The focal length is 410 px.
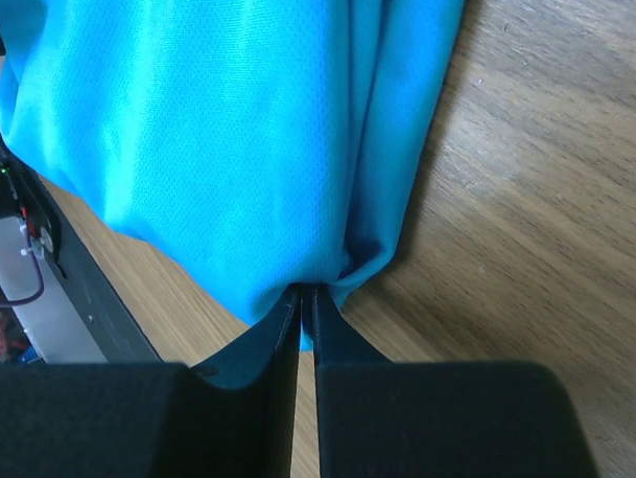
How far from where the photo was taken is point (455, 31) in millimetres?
106

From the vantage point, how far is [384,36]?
0.114 metres

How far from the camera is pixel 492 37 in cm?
10.1

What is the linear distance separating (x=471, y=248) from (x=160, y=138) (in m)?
0.118

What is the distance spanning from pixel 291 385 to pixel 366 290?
5.4cm

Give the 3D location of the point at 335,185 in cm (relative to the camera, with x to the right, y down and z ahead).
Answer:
(0.5, -1.6, 12.4)

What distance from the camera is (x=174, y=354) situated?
0.315 metres

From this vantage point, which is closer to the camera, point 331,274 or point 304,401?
point 331,274

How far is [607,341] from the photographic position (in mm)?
104

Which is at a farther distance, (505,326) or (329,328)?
(505,326)

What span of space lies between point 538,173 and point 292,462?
0.703 ft

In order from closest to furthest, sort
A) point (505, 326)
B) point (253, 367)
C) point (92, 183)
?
point (253, 367), point (505, 326), point (92, 183)

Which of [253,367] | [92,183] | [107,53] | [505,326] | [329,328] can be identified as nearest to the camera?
[253,367]

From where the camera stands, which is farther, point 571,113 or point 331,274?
point 331,274

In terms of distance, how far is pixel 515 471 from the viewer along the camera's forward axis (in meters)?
0.028

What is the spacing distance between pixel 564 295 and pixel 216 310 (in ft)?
0.618

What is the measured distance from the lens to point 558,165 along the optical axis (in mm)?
99

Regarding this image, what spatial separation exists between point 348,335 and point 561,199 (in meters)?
0.063

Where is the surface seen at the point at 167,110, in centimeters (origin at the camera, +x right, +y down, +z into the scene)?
(-5.5, -4.7, 15.1)

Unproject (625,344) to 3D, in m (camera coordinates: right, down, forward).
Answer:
(0.078, 0.027, 0.101)

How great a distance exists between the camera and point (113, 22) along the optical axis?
0.537 ft

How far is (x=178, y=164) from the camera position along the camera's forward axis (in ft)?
0.507

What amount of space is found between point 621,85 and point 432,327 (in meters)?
0.088
